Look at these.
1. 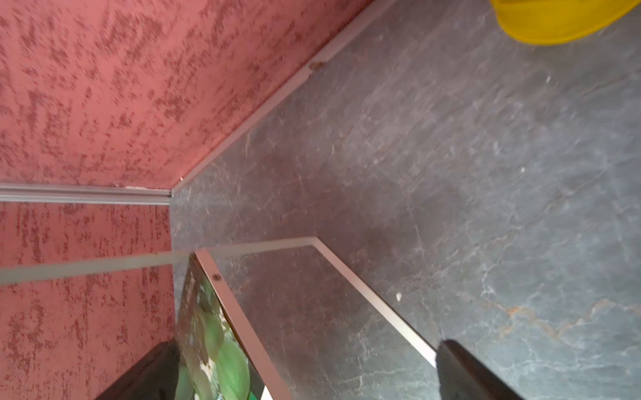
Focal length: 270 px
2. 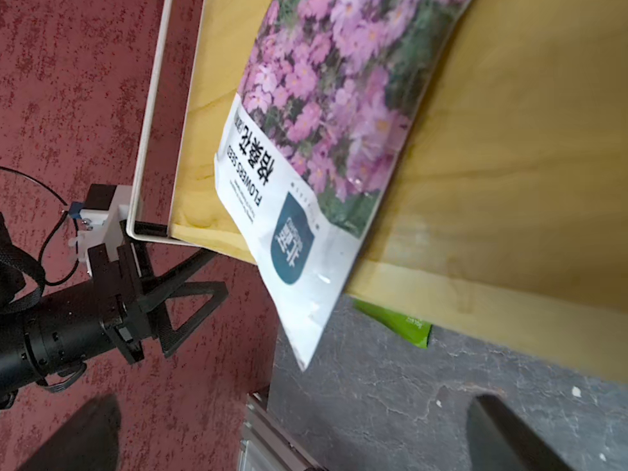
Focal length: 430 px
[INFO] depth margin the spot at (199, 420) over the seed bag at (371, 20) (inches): 26
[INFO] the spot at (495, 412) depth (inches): 4
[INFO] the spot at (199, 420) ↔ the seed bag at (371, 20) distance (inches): 31
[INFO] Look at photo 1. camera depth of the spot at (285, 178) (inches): 16
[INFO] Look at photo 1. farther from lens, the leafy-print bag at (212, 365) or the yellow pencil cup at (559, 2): leafy-print bag
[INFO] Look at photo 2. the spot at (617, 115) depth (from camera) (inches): 3
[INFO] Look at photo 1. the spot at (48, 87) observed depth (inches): 14
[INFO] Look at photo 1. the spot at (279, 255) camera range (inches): 16
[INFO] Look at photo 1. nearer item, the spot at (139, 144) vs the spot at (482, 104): spot at (482, 104)
